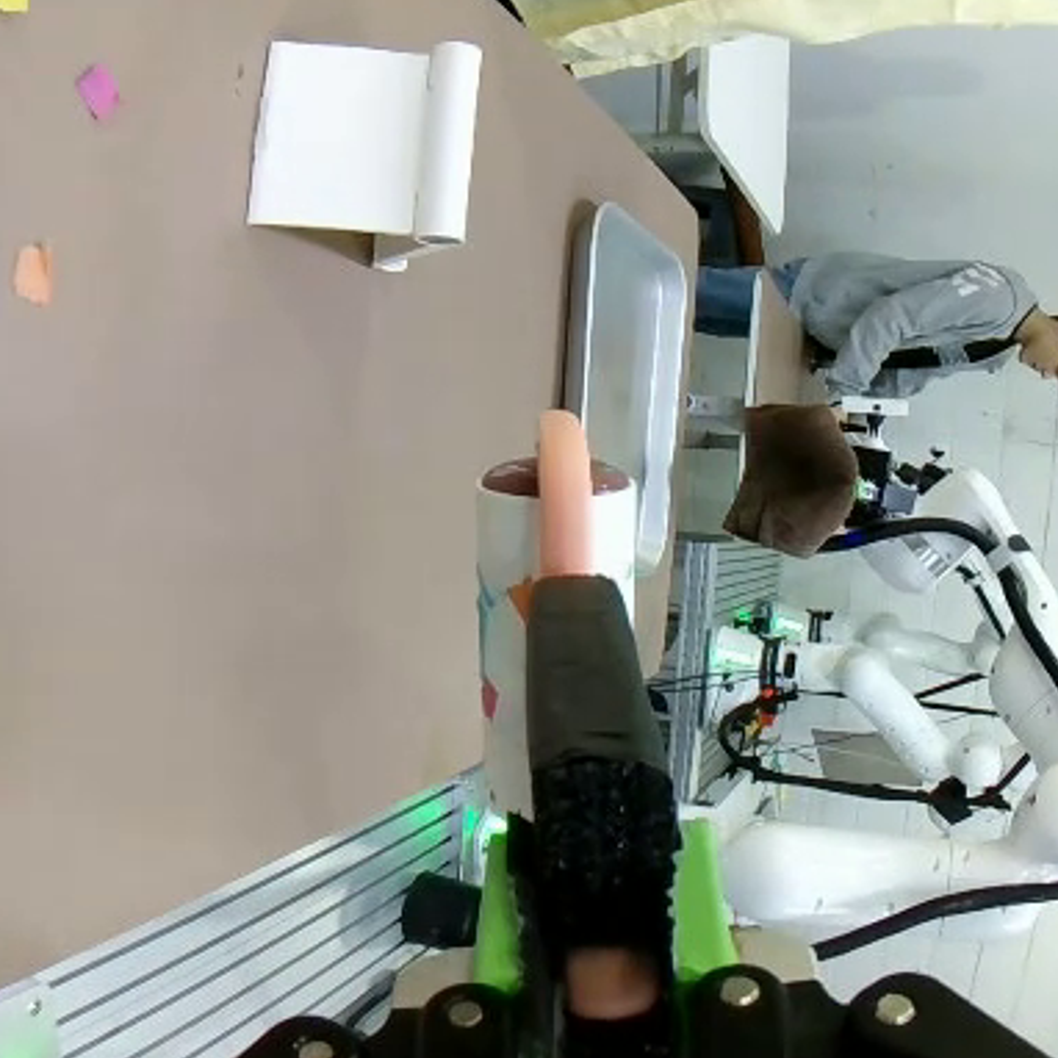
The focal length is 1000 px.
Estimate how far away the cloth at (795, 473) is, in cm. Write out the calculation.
Physical size ≈ 14.9 cm
Endpoints: (780, 550), (810, 406)
Size in pixels = sqrt((810 - 780)^2 + (550 - 406)^2) = 147 px
Distance = focal length * physical size / size in pixels = 1000 * 14.9 / 147 = 101.4 cm
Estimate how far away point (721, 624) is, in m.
2.368
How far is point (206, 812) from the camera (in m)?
0.502
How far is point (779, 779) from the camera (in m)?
2.809
